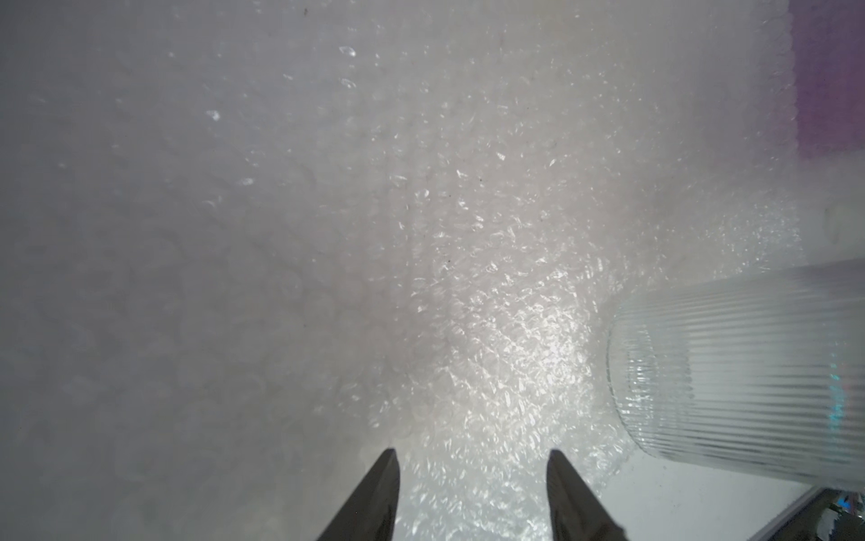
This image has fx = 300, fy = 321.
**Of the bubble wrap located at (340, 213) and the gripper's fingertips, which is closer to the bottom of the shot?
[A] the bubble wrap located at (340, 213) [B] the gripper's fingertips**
[B] the gripper's fingertips

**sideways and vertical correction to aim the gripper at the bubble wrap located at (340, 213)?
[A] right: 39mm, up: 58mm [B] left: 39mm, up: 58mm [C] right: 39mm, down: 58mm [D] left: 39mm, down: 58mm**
[B] left: 39mm, up: 58mm

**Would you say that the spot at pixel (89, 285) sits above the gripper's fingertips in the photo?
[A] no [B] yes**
[B] yes

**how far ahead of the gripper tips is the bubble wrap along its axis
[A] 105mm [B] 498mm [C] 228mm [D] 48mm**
[D] 48mm

